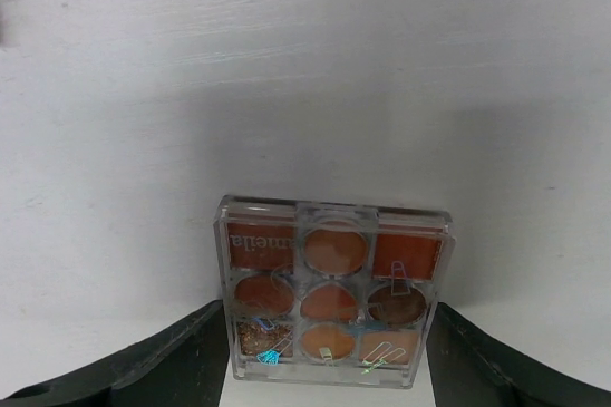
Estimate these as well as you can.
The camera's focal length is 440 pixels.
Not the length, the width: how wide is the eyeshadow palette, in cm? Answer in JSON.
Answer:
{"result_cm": 7}
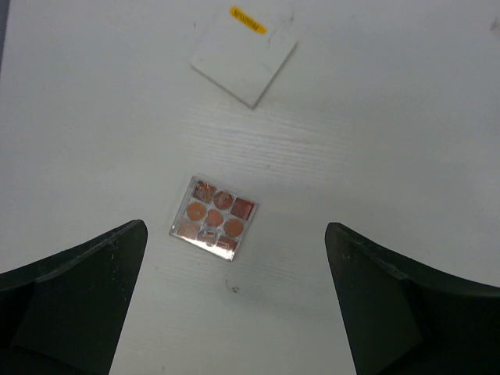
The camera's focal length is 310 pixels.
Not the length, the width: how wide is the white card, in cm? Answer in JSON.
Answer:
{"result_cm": 8}
